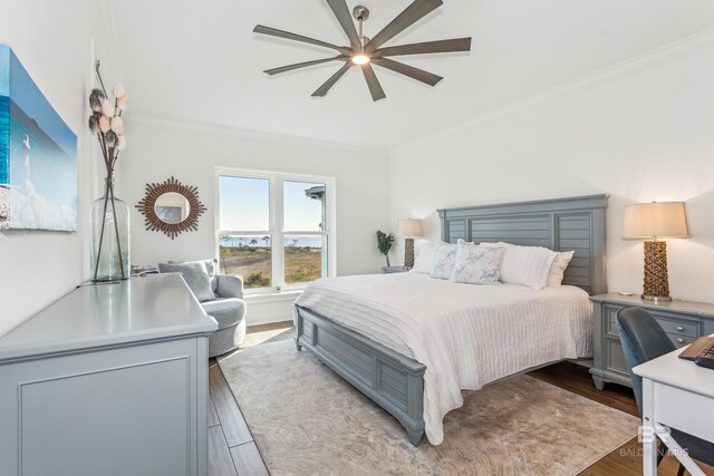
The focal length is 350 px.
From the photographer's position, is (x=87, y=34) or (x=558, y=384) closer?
(x=87, y=34)

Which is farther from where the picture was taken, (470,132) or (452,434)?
(470,132)

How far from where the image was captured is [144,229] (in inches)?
160

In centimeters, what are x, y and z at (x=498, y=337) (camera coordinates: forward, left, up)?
(238, -96, -68)

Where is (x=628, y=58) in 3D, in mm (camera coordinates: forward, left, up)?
(2857, -2222, 1469)

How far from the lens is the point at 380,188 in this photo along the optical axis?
5793 mm

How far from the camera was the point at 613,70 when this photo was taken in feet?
9.87

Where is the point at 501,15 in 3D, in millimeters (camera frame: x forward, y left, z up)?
(2271, -939, 1451)

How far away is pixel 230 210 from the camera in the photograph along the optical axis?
4.72 meters

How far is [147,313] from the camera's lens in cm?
107

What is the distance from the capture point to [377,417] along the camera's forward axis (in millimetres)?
2371

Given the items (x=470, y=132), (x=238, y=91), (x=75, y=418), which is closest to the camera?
(x=75, y=418)

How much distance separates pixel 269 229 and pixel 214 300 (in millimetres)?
1465

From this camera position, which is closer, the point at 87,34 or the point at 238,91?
the point at 87,34

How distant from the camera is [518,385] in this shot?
9.36ft

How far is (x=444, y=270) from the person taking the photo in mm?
3658

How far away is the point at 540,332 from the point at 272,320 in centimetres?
341

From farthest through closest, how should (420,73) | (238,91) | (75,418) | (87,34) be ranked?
1. (238,91)
2. (420,73)
3. (87,34)
4. (75,418)

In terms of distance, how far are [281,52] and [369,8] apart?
2.78 ft

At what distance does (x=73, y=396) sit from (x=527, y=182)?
13.1 ft

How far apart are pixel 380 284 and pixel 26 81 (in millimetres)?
2690

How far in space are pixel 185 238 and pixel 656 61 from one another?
494 centimetres

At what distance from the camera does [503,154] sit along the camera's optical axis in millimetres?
3992
